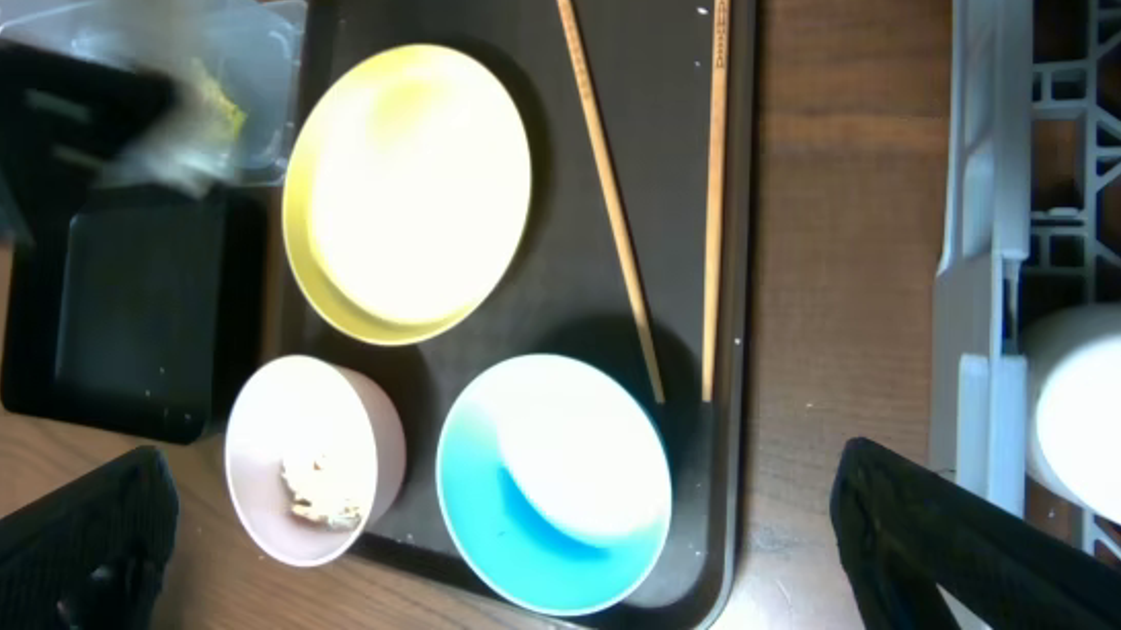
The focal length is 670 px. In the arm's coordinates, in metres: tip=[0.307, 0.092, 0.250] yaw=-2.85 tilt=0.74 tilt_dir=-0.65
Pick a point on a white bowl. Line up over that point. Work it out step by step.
White bowl: at (313, 407)
Going straight down, the gripper lands at: (750, 400)
Error right in the picture ≈ -0.257 m
Error up in the picture ≈ -0.012 m
Picture right, in the arm's axes = (cos(yaw), sin(yaw)) = (cos(-2.85), sin(-2.85)) = (-0.958, -0.287)
Picture up, in the arm's axes = (-sin(yaw), cos(yaw)) = (0.287, -0.958)
Move = error right × picture right + error up × picture up = -0.257 × (-0.958, -0.287) + (-0.012) × (0.287, -0.958) = (0.243, 0.085) m
Goal = tip + move = (0.307, 0.092) + (0.243, 0.085) = (0.550, 0.177) m
Distance to move = √(0.243² + 0.085²) = 0.257 m
Already lined up (within 0.02 m)? 0.257 ≥ 0.02, so no
